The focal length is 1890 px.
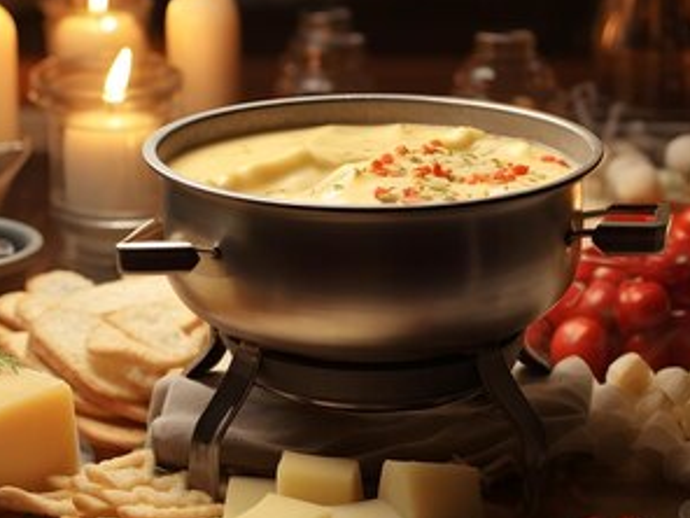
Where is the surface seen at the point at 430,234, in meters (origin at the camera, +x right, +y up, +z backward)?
(0.07, 0.02, -1.59)

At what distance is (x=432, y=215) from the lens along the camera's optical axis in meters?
1.58

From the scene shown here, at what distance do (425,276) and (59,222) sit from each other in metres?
0.97

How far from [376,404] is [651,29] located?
114 centimetres

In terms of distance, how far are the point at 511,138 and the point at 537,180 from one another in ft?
0.48

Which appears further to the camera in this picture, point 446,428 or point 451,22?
point 451,22

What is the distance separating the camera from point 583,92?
2.80m

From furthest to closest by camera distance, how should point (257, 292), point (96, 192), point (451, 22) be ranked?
1. point (451, 22)
2. point (96, 192)
3. point (257, 292)

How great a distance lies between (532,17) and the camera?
15.2 feet

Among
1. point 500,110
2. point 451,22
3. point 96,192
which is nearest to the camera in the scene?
point 500,110

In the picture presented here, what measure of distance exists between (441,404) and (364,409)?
73mm

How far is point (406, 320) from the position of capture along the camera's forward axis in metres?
1.62

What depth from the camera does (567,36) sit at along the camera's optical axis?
4661 mm

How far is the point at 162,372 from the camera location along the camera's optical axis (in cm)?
192

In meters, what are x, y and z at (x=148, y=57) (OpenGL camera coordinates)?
(-0.26, 0.26, -2.48)

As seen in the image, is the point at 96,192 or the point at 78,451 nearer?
the point at 78,451

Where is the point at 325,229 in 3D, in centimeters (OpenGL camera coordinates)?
(-2, 2, -158)

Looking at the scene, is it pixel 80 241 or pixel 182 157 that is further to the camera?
pixel 80 241

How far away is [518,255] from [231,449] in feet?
1.09

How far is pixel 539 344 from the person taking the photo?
214 centimetres

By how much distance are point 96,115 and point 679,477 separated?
0.95 meters

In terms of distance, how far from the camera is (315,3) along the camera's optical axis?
474 cm

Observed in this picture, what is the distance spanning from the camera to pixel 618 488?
182 cm
